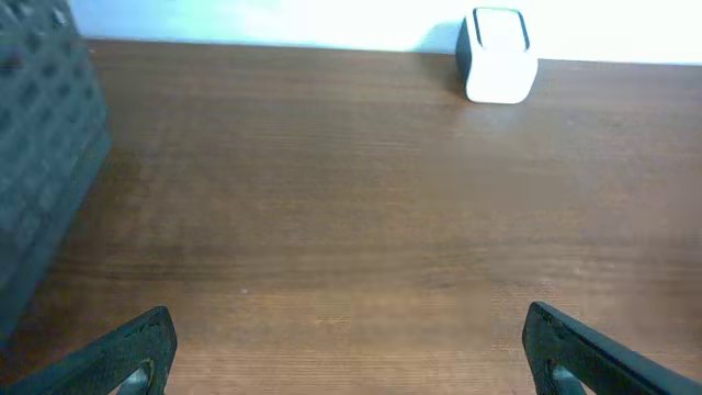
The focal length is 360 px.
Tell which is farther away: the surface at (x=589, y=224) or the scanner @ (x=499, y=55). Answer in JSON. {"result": "scanner @ (x=499, y=55)"}
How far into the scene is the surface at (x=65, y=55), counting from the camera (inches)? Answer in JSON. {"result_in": 11.5}
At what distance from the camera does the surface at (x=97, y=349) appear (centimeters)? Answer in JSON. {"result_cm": 7.0}
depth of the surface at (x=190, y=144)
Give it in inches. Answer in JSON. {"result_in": 16.0}
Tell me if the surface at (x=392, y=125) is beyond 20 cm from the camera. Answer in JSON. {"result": true}
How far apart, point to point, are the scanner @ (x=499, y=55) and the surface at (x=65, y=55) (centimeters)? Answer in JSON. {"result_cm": 46.8}
